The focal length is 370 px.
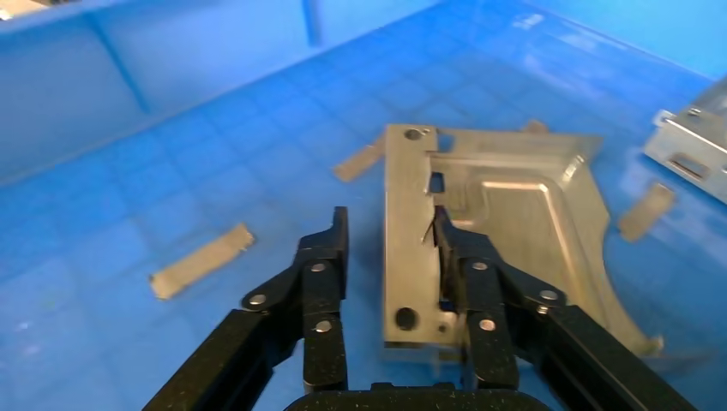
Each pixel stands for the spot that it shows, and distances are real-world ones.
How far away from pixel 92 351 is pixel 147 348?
0.088 ft

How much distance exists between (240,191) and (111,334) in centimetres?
10.6

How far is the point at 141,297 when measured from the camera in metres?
0.199

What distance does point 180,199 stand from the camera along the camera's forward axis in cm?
24.3

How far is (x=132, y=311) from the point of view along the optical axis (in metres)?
0.194

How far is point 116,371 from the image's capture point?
0.577 feet

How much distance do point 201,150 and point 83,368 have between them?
15.5cm

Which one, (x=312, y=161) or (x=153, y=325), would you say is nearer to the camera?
(x=153, y=325)

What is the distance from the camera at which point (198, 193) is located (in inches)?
9.71

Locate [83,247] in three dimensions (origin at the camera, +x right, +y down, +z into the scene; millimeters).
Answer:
(-167, 23, 220)

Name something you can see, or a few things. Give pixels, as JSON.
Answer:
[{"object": "silvery stamped sheet-metal plate", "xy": [507, 222]}]

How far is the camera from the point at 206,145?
27.7cm

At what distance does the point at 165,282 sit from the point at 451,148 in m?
0.186

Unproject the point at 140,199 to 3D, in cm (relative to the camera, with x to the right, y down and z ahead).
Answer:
(-14.7, -0.7, 24.4)

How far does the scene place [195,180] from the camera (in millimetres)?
254

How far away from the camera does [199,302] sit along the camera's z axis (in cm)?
19.6

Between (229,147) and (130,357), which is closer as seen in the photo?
(130,357)
